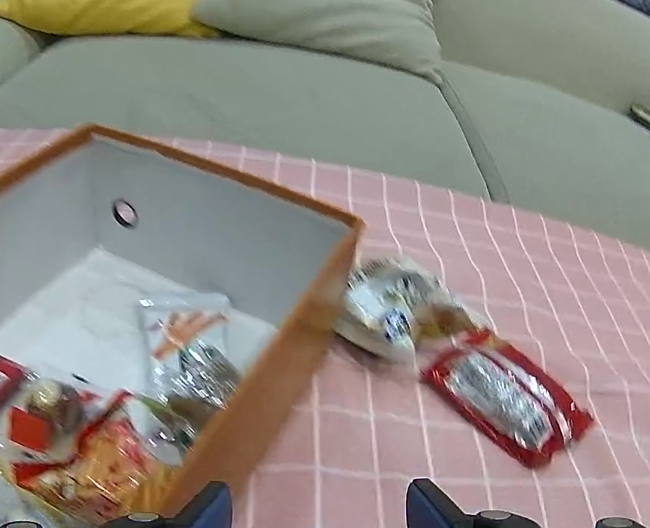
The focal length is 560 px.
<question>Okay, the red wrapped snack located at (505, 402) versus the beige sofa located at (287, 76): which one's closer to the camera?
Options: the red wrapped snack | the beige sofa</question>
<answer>the red wrapped snack</answer>
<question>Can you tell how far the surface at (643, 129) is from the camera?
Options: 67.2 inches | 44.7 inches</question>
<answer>44.7 inches</answer>
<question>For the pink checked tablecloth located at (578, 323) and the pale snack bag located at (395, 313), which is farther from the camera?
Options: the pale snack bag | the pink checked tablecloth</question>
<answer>the pink checked tablecloth</answer>
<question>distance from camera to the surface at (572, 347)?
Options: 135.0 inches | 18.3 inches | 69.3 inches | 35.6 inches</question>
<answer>18.3 inches</answer>
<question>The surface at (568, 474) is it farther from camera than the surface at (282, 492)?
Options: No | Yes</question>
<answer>Yes</answer>
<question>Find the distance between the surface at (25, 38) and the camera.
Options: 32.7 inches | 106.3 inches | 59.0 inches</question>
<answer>32.7 inches</answer>
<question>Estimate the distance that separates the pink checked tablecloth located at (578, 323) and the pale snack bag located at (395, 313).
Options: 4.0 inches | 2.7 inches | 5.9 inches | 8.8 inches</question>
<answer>8.8 inches</answer>
